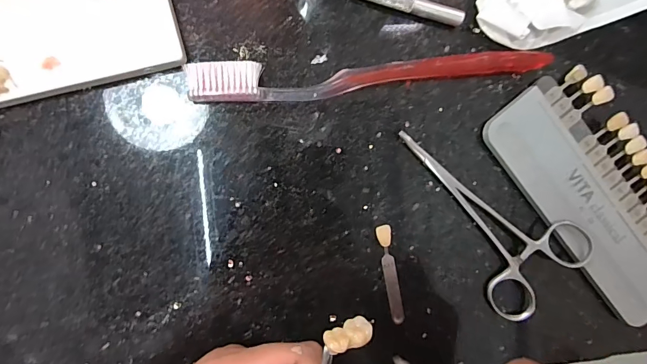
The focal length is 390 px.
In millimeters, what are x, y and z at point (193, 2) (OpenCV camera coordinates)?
(-67, -91, 196)

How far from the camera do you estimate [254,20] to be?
201 millimetres

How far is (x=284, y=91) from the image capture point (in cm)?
20.4

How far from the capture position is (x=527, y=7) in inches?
7.96

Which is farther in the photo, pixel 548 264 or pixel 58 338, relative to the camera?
pixel 548 264

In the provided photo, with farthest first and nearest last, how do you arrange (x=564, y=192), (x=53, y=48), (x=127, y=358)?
(x=564, y=192), (x=127, y=358), (x=53, y=48)

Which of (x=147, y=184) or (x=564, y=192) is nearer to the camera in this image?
(x=147, y=184)

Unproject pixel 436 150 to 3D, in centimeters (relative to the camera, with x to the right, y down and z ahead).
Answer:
(6.1, -1.7, 21.8)

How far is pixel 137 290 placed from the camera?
7.86 inches

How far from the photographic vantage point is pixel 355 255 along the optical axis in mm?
216

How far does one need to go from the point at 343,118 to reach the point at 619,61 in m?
0.159

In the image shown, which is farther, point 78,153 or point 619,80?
point 619,80

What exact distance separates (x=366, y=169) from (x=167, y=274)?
12.1 cm

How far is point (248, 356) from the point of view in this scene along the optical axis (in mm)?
163

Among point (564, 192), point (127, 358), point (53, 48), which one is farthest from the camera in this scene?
point (564, 192)

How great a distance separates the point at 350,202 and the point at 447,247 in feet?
0.200

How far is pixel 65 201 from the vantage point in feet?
0.633

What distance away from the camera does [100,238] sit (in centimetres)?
19.6

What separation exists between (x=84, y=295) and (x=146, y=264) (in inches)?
1.41

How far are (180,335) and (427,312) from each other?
137 mm

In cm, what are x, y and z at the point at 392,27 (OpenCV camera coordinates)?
(3.6, -8.2, 21.0)

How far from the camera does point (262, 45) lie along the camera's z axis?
0.663 feet

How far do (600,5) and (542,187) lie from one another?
0.328 ft
